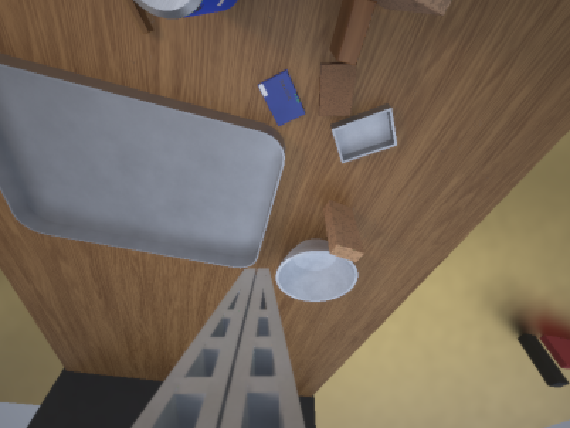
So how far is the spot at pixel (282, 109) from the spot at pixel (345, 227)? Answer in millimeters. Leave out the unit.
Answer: 170
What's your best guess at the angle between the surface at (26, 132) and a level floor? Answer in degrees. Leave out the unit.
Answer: 0
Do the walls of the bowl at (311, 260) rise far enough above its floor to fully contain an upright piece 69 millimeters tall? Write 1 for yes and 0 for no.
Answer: 0
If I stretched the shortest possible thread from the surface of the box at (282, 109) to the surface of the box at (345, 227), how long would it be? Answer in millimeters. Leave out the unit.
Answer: 133
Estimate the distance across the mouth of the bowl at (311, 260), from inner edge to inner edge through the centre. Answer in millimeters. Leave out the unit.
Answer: 124
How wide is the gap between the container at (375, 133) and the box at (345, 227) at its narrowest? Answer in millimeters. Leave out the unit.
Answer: 69
